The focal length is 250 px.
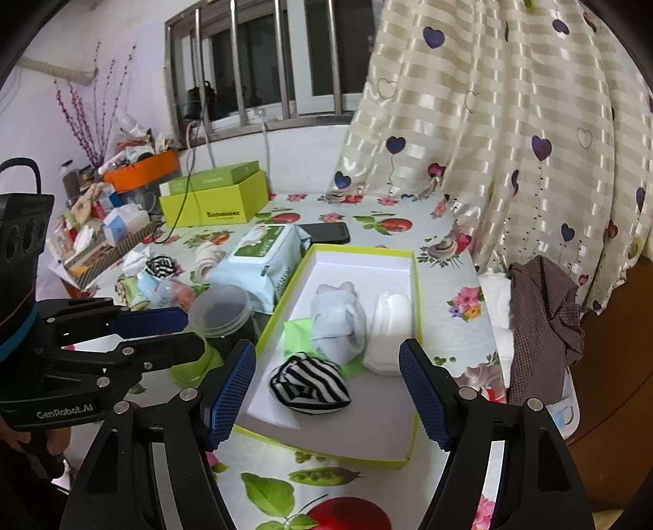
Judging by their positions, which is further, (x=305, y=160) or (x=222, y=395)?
(x=305, y=160)

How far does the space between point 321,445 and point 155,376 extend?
0.689ft

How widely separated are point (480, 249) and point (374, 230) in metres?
0.303

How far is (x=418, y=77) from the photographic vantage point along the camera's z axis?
353 millimetres

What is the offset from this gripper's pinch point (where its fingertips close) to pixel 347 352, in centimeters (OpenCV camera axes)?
(1.9, 3.3, 9.7)

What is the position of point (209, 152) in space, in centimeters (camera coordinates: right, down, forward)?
(-36.9, -39.6, 66.4)

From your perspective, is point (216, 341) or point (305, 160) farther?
point (305, 160)

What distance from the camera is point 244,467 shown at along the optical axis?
162 mm

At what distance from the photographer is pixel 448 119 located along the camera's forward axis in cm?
40.8

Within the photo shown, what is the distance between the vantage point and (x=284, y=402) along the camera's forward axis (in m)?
0.199

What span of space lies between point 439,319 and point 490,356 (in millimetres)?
85

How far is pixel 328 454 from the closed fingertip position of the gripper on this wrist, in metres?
0.099

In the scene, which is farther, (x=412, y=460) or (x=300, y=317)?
(x=300, y=317)

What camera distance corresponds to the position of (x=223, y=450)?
0.174 meters

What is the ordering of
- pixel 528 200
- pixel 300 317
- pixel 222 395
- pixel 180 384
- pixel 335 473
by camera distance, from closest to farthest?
pixel 222 395 < pixel 335 473 < pixel 180 384 < pixel 300 317 < pixel 528 200

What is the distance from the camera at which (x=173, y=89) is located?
0.552 m

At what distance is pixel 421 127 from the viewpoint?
1.422ft

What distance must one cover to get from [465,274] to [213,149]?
758 millimetres

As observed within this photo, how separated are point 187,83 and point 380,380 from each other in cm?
101.5

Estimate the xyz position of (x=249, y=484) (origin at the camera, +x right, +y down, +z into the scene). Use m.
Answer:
(-0.063, 0.172, 0.150)

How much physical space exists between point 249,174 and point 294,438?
572mm

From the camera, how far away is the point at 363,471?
15.8 centimetres

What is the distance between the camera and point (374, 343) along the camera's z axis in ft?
0.766

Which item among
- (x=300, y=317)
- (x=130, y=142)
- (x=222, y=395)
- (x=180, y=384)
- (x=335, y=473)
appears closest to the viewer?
(x=222, y=395)

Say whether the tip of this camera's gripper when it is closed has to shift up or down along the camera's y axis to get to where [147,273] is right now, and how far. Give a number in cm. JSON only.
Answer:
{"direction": "up", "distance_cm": 4.2}

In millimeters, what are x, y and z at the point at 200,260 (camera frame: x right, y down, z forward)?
(-195, -26, 357)

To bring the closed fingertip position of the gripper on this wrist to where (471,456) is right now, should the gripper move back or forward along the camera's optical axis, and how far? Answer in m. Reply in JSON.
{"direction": "back", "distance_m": 0.084}
